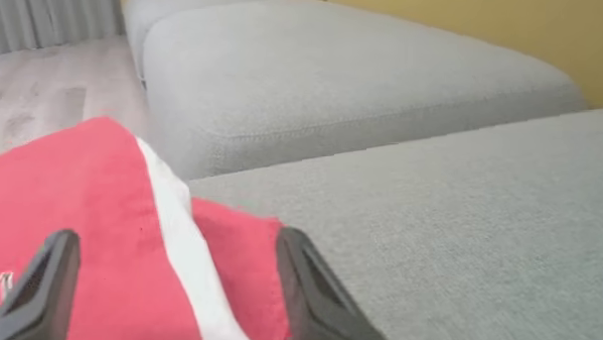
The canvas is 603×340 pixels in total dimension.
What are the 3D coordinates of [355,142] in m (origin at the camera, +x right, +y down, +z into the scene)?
(0.065, -0.033, 0.665)

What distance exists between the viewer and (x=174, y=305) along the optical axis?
173 mm

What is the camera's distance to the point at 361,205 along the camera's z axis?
0.36 metres

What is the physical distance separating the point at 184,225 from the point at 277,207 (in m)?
0.14

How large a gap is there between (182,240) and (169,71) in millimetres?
793

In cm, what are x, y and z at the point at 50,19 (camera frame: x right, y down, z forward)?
(-168.3, -104.5, 313.3)

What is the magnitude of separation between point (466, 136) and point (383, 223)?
18.5 cm

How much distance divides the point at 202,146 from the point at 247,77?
164 millimetres

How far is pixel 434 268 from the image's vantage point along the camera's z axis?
0.949 ft

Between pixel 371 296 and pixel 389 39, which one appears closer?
pixel 371 296

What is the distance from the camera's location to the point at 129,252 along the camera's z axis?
19.5 centimetres

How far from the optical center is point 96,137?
0.856 feet

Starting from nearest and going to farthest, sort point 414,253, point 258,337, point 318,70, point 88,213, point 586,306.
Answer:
1. point 88,213
2. point 258,337
3. point 586,306
4. point 414,253
5. point 318,70

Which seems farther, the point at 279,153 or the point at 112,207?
the point at 279,153

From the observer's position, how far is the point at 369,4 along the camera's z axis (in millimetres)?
1410

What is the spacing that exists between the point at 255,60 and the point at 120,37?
8.741 feet

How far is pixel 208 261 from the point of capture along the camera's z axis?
208mm

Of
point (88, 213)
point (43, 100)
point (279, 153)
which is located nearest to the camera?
point (88, 213)

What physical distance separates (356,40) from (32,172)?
72.2 centimetres

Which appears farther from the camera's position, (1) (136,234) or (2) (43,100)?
(2) (43,100)

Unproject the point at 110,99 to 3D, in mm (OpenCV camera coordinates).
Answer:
(-766, -294, 1912)

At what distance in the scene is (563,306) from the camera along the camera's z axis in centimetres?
26.4

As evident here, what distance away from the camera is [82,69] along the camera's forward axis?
2.46 metres
